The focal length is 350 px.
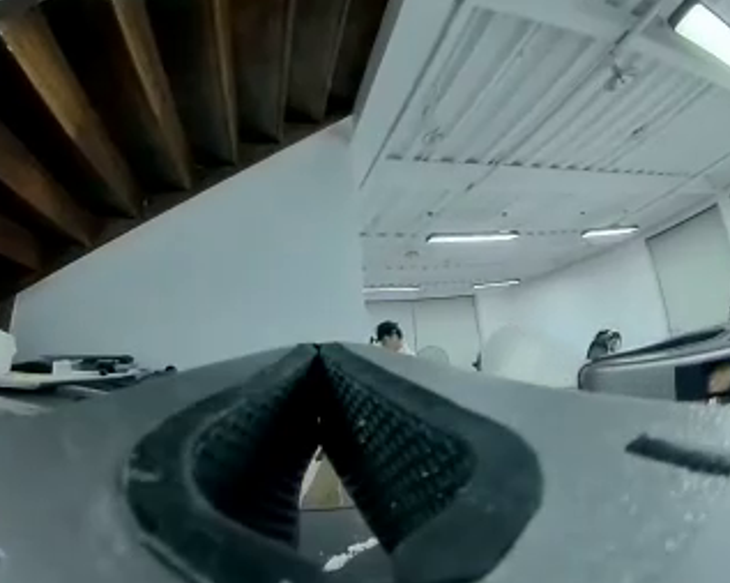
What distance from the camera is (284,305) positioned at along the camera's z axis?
176.8 centimetres

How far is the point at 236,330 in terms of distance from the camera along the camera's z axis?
1.664 m

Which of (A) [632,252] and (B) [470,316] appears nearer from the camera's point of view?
(A) [632,252]

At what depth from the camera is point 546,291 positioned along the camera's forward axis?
640.3 centimetres

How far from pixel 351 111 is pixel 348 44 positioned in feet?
1.665

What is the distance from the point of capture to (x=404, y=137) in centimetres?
240.1

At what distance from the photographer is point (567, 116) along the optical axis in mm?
2296

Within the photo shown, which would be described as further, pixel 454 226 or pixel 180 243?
pixel 454 226

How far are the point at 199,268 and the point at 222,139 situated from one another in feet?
2.122

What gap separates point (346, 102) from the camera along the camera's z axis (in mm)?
1850

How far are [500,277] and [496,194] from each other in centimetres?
309.1

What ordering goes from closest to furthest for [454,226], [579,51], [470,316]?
[579,51]
[454,226]
[470,316]

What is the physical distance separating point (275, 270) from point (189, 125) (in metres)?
0.832

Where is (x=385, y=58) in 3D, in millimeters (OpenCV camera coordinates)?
(124, -1022, 1324)

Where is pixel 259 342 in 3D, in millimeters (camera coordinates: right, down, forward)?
(-506, 262, 1704)

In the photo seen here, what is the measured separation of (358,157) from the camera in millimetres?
2190

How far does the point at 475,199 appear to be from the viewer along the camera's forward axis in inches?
141.13

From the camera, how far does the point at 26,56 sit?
17.98 inches

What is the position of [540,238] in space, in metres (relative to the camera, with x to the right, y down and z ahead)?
(2.505, -0.639, 4.819)

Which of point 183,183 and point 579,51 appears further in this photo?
point 579,51

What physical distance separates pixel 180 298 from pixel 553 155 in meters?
3.209

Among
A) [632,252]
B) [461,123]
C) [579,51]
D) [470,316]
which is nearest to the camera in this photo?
[579,51]

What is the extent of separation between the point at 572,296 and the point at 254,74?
643.9 cm
